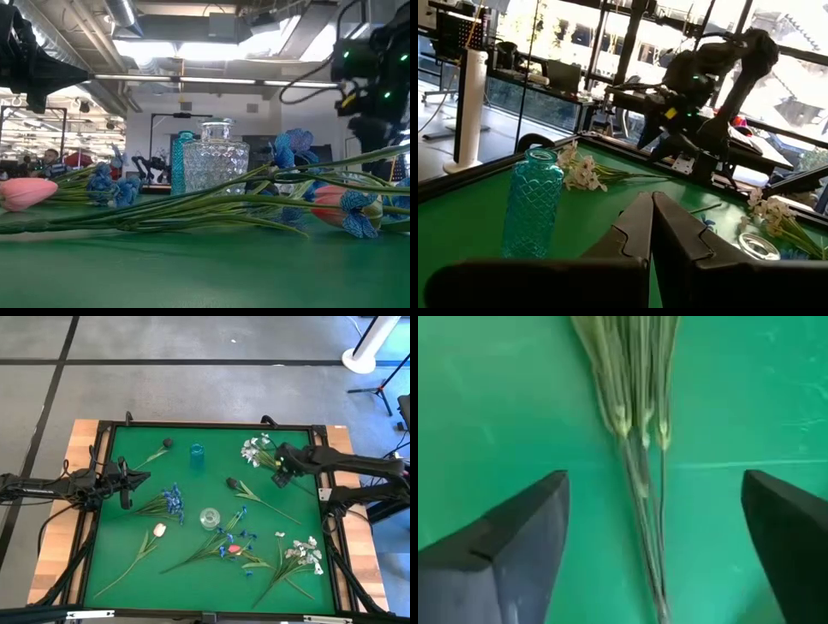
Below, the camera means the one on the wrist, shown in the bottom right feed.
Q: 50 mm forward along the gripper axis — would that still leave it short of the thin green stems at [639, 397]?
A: yes
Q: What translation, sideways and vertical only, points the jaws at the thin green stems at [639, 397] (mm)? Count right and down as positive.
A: -2, -11
